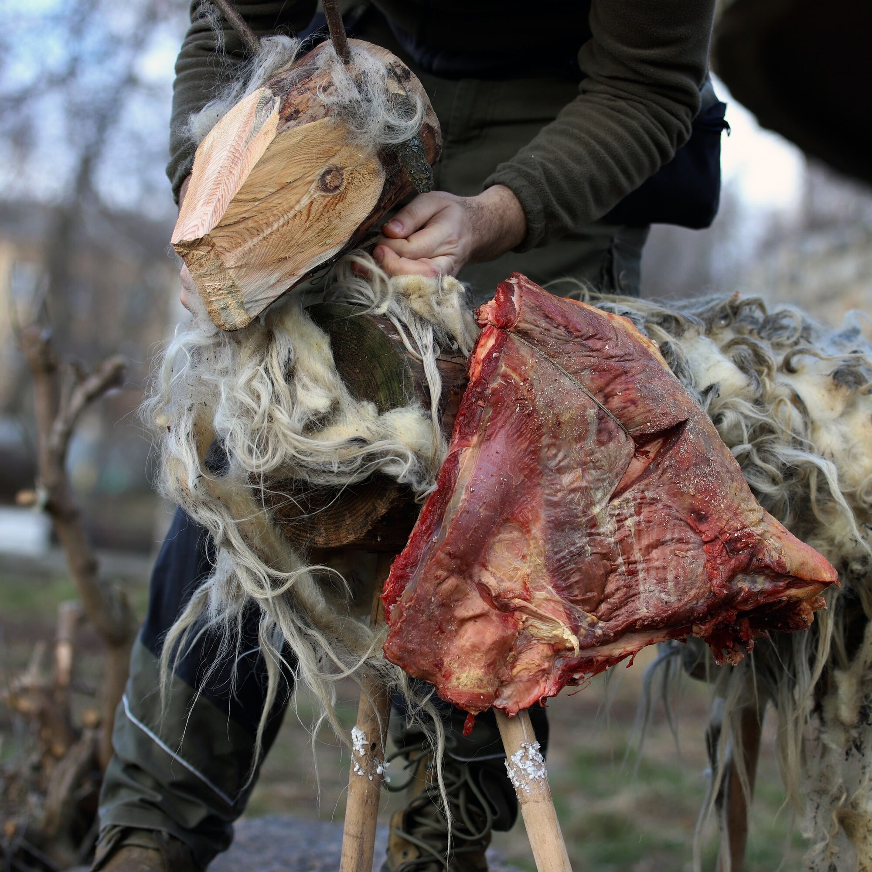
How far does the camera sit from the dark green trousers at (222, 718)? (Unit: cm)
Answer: 156.2cm
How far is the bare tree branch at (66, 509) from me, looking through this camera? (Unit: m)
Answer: 2.116m
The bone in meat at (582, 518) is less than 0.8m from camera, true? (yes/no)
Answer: no
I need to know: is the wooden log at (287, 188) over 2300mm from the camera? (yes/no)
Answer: no
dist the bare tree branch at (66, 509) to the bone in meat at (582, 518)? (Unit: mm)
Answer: 1160mm
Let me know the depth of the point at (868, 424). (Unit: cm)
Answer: 147.7cm
